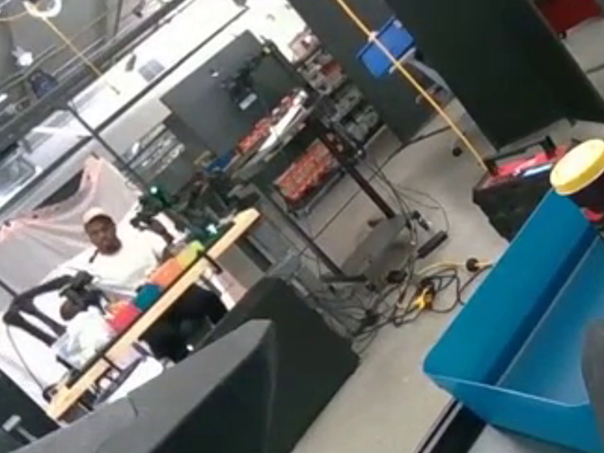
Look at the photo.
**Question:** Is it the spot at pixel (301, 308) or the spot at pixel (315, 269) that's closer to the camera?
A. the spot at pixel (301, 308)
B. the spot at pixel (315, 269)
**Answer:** A

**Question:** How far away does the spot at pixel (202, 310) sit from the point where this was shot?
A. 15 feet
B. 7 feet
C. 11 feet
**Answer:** C

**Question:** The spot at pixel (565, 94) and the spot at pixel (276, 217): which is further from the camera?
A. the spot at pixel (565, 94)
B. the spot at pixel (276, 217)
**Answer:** B

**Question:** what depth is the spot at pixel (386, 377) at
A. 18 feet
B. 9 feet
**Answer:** B

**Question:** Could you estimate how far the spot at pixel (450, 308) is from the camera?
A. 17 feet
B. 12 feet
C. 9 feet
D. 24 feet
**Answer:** C

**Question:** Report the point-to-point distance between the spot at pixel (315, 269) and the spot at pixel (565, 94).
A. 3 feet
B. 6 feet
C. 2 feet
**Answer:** B

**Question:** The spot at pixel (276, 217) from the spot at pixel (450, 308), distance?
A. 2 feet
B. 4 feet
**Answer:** B

